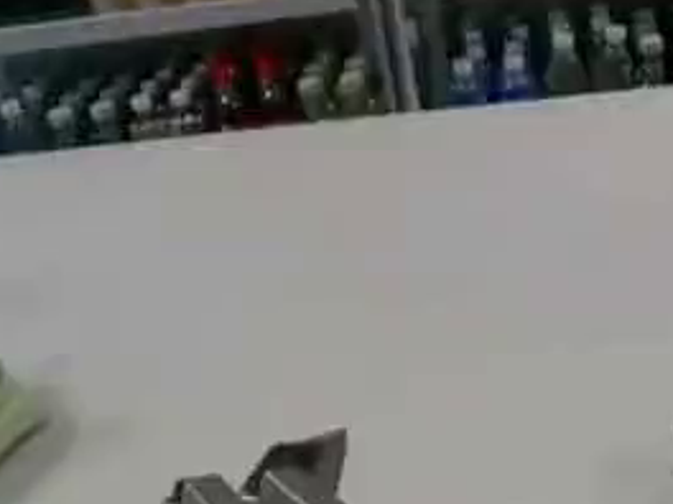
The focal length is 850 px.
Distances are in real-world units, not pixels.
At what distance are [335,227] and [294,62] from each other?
40.02 inches

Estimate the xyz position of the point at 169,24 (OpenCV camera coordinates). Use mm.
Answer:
(-250, -352, 1384)

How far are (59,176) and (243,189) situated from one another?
0.541 ft

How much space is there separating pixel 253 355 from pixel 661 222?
226mm

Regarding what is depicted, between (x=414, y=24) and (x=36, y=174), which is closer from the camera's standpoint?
(x=36, y=174)

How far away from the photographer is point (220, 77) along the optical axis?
4.762 ft

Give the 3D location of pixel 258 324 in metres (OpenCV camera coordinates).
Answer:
(-0.037, 0.037, 0.445)

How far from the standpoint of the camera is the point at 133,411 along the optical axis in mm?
406

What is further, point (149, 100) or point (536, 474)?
point (149, 100)

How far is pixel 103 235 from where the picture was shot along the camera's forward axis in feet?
1.879

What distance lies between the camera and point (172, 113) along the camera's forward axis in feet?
4.853

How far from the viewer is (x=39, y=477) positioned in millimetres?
382

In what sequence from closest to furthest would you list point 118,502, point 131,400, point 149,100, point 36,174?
point 118,502 < point 131,400 < point 36,174 < point 149,100

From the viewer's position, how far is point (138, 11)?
1.405m

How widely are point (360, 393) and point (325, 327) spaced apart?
58 millimetres

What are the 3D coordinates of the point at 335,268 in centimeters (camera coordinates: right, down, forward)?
(0.1, 0.9, 47.6)

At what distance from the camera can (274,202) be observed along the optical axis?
562 millimetres

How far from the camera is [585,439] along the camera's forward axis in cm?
32.1

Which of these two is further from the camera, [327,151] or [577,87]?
[577,87]

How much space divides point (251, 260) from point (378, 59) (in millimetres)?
838

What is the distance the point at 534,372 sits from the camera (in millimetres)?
363

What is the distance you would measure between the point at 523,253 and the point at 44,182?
1.264 ft

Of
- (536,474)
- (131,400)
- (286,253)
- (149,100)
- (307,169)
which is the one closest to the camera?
(536,474)
